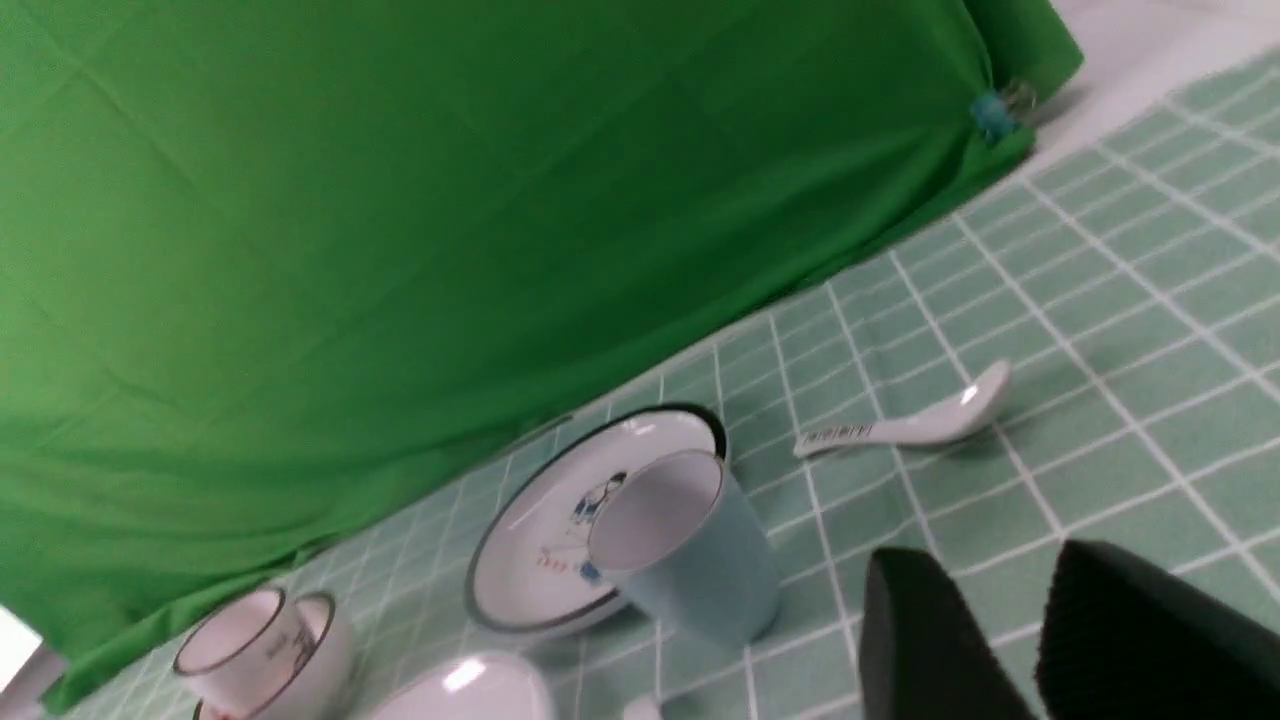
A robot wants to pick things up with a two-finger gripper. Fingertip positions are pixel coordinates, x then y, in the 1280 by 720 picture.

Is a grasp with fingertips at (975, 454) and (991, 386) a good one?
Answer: Yes

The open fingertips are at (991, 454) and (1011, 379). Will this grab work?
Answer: Yes

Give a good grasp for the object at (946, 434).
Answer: [[1005, 451], [1016, 377]]

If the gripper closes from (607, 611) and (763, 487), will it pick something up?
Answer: Yes

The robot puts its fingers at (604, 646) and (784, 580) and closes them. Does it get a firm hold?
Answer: No

